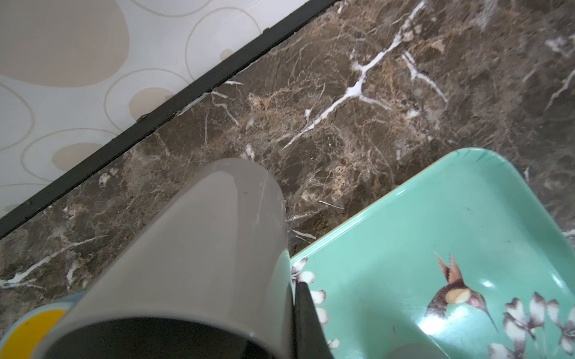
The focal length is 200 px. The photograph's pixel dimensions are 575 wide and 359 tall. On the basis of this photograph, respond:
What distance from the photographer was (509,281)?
195mm

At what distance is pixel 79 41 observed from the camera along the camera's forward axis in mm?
169

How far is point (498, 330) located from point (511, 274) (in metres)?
0.051

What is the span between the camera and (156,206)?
23.1 centimetres

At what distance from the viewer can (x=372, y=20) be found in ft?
0.761

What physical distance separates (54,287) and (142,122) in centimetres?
20.4

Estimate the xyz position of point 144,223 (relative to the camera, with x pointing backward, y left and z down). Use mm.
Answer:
(-230, 160, 48)

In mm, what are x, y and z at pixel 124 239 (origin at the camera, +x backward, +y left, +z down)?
(-229, 183, 65)

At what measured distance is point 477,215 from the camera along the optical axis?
0.202 m

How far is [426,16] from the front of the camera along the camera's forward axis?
0.748 ft

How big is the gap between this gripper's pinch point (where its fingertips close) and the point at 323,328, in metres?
0.146

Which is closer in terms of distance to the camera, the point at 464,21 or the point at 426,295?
the point at 426,295

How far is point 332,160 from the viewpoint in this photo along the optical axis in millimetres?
221

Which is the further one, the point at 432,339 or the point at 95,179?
the point at 95,179

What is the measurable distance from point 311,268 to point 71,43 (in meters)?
0.285

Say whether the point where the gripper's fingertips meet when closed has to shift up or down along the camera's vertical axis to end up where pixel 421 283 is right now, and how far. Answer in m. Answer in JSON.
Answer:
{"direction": "down", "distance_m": 0.047}

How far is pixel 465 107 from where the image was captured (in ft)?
0.709

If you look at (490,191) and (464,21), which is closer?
(490,191)

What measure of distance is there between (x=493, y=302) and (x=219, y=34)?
0.391 meters

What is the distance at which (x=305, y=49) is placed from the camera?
0.234 metres

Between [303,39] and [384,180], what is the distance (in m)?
0.178

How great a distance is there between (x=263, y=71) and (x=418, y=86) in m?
0.174

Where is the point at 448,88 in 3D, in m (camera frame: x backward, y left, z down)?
(-0.219, -0.179, -0.093)

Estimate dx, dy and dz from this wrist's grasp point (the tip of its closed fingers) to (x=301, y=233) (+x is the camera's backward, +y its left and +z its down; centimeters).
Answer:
(-12.1, -1.8, 0.4)

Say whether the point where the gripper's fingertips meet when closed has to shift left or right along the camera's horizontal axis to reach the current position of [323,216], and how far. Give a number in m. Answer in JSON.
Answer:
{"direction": "right", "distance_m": 0.041}
